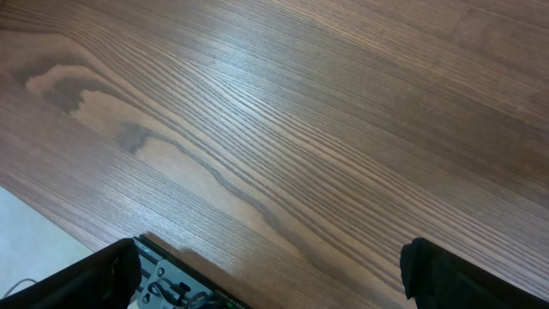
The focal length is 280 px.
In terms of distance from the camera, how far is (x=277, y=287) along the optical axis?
0.340 meters

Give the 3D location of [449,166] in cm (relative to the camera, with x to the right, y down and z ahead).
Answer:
(20.4, 1.4, 32.6)

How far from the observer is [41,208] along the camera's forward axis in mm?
398

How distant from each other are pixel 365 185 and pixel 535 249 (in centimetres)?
19.3

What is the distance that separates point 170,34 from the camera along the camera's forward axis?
0.396 m

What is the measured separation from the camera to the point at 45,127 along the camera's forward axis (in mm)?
410

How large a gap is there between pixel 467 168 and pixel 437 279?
0.301 meters

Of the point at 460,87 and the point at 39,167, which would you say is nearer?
the point at 460,87

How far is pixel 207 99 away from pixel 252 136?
0.270 feet

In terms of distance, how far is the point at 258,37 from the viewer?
14.84 inches

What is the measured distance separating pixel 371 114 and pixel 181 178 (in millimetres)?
259

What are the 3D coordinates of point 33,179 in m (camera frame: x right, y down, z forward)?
(-0.355, 0.036, 0.405)

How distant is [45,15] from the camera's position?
0.430m

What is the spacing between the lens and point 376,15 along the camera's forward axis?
35.7 centimetres

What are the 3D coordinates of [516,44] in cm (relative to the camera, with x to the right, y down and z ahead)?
(28.7, -13.2, 32.9)

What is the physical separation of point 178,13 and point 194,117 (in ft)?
0.513

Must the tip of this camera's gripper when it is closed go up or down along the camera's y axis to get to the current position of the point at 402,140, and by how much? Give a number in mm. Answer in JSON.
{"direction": "up", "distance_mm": 52}

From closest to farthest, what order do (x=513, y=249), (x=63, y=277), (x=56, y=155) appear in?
(x=63, y=277)
(x=513, y=249)
(x=56, y=155)

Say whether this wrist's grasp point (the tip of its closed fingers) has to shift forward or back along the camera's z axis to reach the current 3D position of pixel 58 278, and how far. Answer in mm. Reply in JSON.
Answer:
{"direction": "back", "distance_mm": 29}

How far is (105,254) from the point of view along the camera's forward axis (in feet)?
0.261

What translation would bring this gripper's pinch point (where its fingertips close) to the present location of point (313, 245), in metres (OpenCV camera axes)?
(0.047, 0.076, 0.244)

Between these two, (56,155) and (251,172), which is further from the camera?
(56,155)

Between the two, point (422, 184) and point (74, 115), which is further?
point (74, 115)

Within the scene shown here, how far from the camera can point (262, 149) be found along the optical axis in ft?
1.182

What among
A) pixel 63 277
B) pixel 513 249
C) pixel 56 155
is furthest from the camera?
pixel 56 155

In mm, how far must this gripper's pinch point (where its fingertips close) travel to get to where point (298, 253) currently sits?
262
